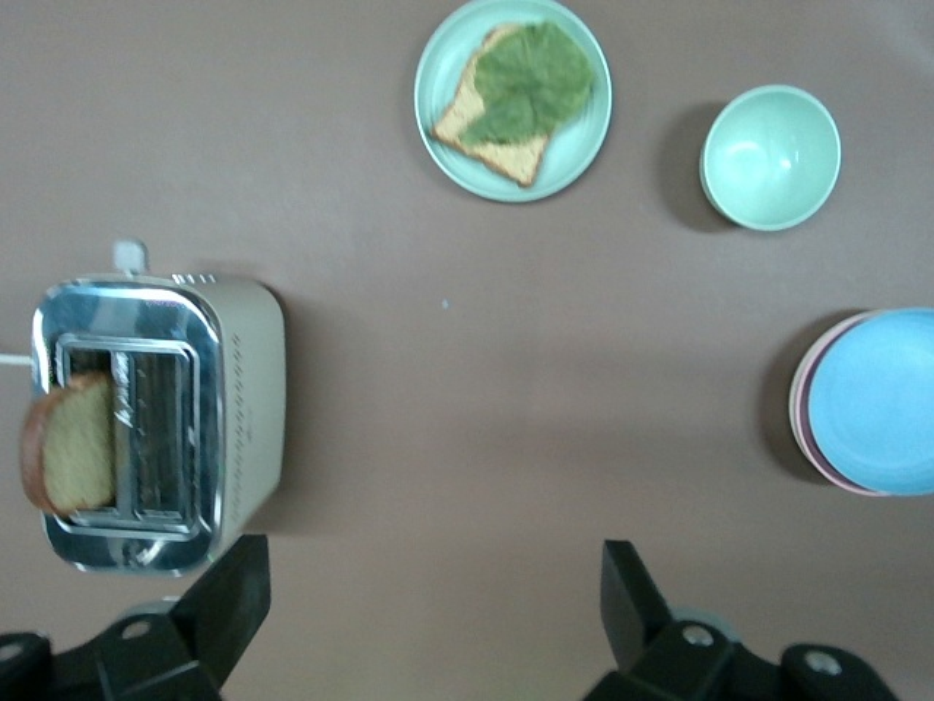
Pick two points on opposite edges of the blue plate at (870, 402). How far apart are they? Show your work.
Real size ≈ 18.3 cm
Edge pixels: (871, 319), (871, 488)
Apparent size = 488 - 319 = 169 px
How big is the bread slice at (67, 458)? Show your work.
Real size ≈ 9.7 cm
Edge pixels: (65, 388), (69, 512)
Apparent size = sqrt((69 - 65)^2 + (512 - 388)^2) = 124 px
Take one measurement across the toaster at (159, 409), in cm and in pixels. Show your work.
Real size ≈ 24.6 cm
Edge pixels: (159, 276), (159, 573)
Apparent size = 573 - 276 = 297 px
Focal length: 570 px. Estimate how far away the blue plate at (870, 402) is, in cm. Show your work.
Depth = focal length * real size / apparent size = 570 * 18.3 / 169 = 61.7 cm
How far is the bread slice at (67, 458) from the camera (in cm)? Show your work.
Depth = focal length * real size / apparent size = 570 * 9.7 / 124 = 44.6 cm
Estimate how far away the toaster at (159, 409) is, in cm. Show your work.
Depth = focal length * real size / apparent size = 570 * 24.6 / 297 = 47.2 cm
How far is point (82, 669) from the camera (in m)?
0.10
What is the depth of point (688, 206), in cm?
60.1
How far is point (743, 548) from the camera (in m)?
0.66
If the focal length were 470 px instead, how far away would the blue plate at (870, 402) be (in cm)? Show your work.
Depth = focal length * real size / apparent size = 470 * 18.3 / 169 = 50.9 cm
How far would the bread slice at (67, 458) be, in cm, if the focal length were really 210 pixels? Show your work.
Depth = focal length * real size / apparent size = 210 * 9.7 / 124 = 16.4 cm
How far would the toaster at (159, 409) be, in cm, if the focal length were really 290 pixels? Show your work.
Depth = focal length * real size / apparent size = 290 * 24.6 / 297 = 24.0 cm
